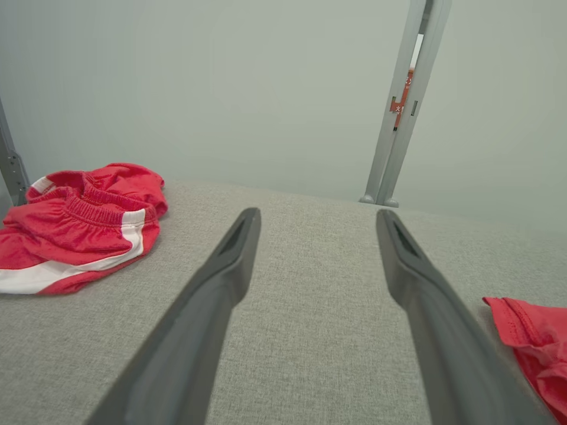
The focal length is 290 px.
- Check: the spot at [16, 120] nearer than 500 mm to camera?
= No
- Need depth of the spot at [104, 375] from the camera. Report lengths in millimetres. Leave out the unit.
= 202
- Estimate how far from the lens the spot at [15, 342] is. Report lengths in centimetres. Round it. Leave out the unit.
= 22
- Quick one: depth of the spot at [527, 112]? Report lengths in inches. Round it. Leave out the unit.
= 24
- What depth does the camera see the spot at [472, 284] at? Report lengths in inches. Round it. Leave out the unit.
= 12
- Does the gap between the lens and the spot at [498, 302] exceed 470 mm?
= No
